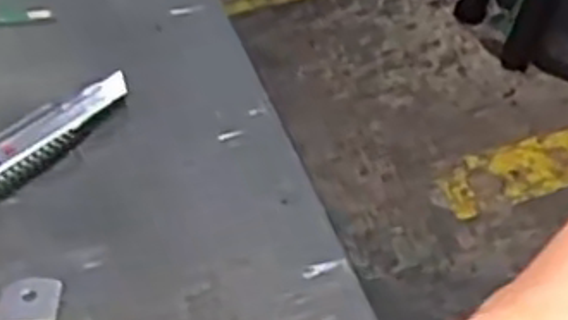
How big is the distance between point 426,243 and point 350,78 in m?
0.496

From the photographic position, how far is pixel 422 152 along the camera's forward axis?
1898 mm

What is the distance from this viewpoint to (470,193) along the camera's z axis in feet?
5.870

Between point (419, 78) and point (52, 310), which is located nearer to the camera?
point (52, 310)

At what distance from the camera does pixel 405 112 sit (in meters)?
1.973

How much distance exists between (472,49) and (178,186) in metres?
1.591

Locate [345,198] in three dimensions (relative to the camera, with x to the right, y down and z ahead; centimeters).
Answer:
(10.9, 6.9, 180.3)

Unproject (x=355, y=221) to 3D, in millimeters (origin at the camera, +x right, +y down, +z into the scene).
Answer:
(125, 107, 1770)

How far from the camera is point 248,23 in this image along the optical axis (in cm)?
228.8

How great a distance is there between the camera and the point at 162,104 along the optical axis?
61.6 centimetres

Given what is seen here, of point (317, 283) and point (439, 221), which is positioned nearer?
point (317, 283)

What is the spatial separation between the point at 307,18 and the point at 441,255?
0.781m

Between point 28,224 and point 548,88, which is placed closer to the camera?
point 28,224

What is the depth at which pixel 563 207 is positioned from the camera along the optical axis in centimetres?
180.2

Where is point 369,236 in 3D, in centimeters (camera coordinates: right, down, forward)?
(14.7, 13.2, 173.7)

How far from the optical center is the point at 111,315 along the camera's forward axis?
50.7 centimetres

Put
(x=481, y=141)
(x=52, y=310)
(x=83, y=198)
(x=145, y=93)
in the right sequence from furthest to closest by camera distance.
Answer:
(x=481, y=141), (x=145, y=93), (x=83, y=198), (x=52, y=310)

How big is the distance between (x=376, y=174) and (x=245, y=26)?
59.1 cm

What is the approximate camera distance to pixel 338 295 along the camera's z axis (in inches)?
19.87

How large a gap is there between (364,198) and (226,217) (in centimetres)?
126.1

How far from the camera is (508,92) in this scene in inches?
78.71

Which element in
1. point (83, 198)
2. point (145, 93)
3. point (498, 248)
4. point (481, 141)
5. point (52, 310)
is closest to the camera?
point (52, 310)

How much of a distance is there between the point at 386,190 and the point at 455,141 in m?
0.181
